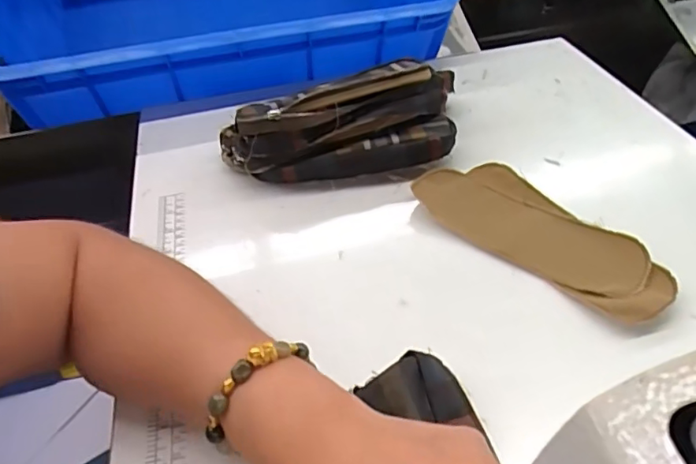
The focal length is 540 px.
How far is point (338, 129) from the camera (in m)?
0.48
